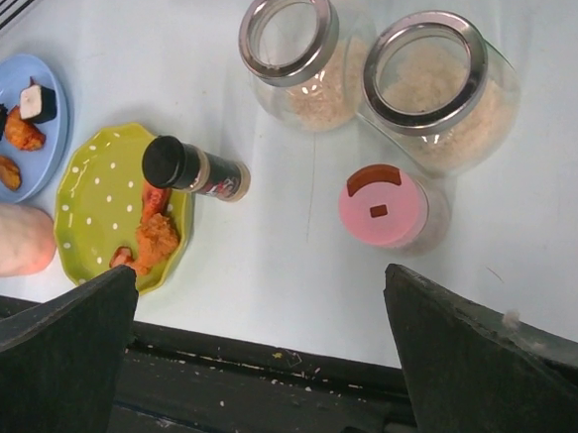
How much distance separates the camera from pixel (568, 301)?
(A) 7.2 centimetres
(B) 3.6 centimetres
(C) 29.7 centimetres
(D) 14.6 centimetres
C
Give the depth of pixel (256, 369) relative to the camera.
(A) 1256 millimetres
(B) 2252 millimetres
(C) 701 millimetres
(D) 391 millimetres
D
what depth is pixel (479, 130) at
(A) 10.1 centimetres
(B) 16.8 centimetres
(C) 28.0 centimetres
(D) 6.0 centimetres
C
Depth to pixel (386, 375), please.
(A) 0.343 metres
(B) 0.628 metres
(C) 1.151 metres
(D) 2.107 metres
A
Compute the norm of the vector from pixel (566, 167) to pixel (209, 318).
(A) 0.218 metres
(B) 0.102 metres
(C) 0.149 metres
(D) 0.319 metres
D
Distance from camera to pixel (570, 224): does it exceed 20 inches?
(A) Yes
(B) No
B
